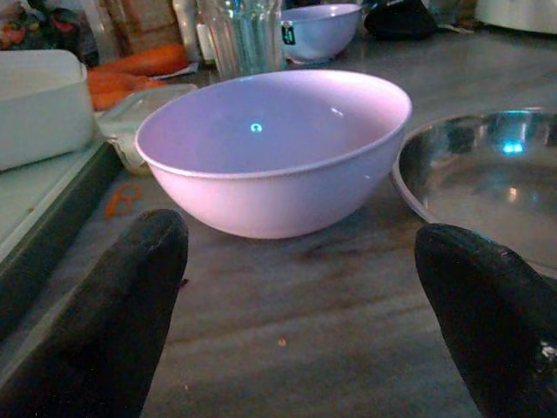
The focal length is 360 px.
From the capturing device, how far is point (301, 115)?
23.6 cm

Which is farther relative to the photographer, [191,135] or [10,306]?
[191,135]

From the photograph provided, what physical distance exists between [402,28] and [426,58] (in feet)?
0.42

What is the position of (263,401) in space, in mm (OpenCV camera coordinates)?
(-7, 69, 125)

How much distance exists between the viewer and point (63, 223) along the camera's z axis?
212 mm

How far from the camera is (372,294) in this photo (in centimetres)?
15.6

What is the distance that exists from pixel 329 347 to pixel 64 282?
0.14 m

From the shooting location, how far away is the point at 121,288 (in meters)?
0.06

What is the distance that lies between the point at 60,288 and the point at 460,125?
0.25 meters

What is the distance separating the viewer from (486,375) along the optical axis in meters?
0.07

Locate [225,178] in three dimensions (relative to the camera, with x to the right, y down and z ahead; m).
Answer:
(-0.021, -0.011, 0.132)

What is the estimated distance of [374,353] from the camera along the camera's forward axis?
0.13 metres

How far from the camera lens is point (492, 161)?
214mm

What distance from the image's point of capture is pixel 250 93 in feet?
0.79

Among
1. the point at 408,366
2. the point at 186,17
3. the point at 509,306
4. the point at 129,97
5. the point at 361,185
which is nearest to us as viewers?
the point at 509,306

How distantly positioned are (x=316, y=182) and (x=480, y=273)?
0.07 m

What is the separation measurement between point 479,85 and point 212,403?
365 millimetres

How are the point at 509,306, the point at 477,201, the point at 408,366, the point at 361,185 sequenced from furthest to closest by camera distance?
1. the point at 477,201
2. the point at 361,185
3. the point at 408,366
4. the point at 509,306

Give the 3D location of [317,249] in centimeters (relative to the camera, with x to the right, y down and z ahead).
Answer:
(1.8, 2.1, 18.0)

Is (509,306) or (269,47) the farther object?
(269,47)

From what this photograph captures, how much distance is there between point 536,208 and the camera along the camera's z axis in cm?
18.8

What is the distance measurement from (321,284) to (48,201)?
178mm

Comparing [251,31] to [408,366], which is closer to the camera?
[408,366]
